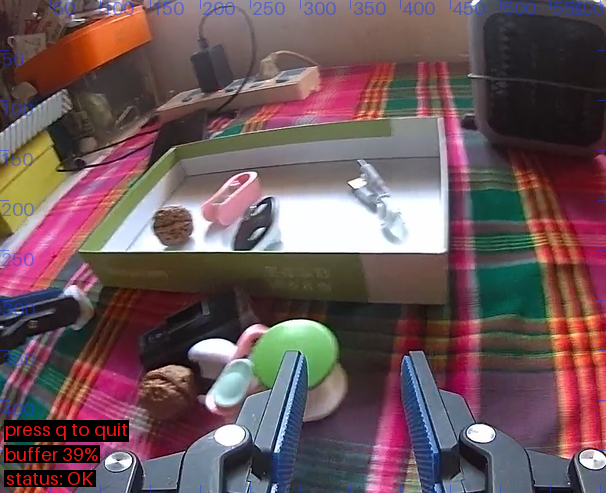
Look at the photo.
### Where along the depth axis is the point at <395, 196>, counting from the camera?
around 9.8 inches

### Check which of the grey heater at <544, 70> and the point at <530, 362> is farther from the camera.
the grey heater at <544, 70>

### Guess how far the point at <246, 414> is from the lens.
around 3.5 inches

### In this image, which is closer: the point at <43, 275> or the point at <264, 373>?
the point at <264, 373>

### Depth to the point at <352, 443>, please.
around 5.3 inches

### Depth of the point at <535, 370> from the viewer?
around 5.2 inches

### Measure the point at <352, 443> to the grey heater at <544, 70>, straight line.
around 10.3 inches

